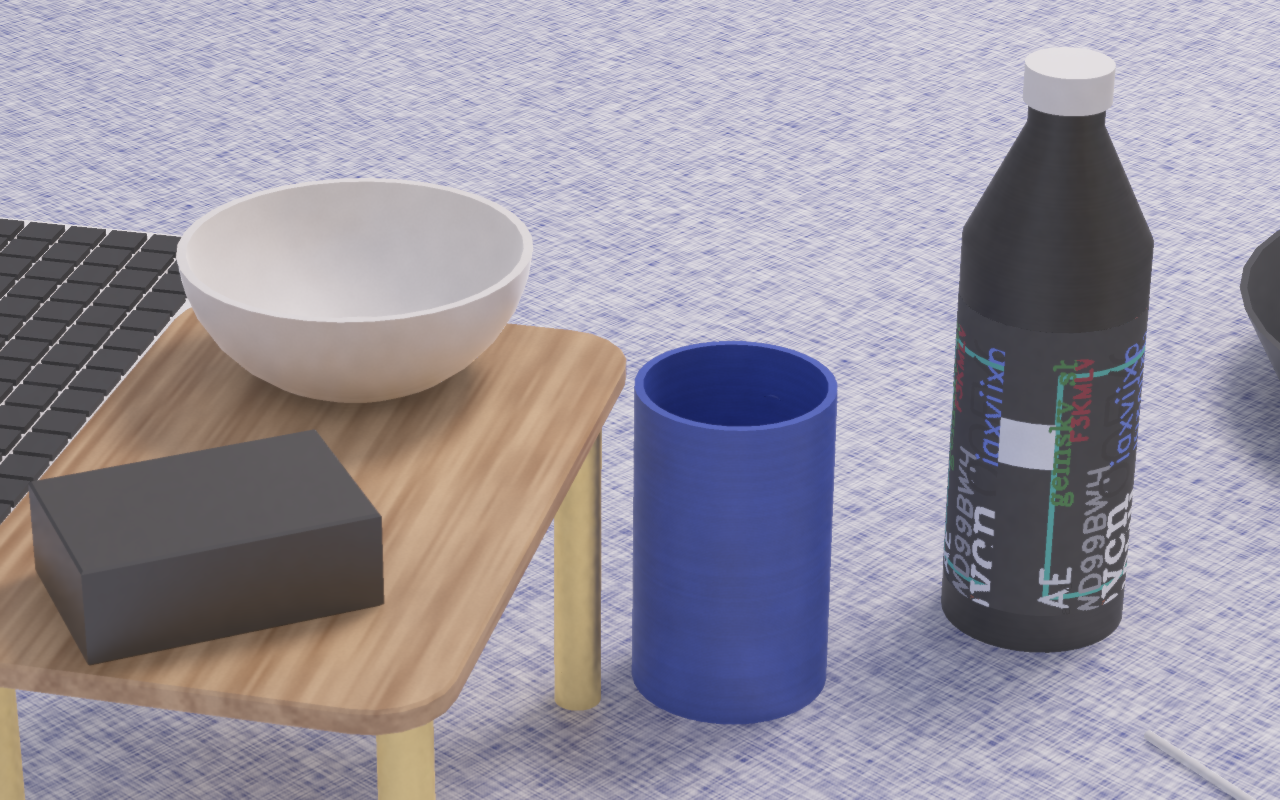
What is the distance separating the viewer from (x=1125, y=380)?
1121mm

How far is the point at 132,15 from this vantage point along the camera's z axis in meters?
1.733

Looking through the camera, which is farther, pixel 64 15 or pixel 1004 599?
pixel 64 15

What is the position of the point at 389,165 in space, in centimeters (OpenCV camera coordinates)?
(-11.8, -11.0, 155.2)

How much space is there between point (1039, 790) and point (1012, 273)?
0.562 feet

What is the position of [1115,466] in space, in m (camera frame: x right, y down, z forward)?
(0.164, 0.023, 1.134)

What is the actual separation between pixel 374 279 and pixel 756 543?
0.154 m

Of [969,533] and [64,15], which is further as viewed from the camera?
[64,15]

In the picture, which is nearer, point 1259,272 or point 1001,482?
point 1001,482

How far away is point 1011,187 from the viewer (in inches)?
43.36

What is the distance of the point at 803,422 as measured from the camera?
3.514ft

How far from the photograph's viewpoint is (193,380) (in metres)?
1.057

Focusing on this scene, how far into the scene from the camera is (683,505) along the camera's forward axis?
1082 millimetres

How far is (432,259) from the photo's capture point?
1092mm

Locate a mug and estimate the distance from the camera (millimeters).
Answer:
[732, 530], 1080 millimeters

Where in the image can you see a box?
(205, 545)

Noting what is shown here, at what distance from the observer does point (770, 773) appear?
1087 millimetres

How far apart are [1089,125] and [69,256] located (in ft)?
1.671

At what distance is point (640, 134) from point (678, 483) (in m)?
0.534
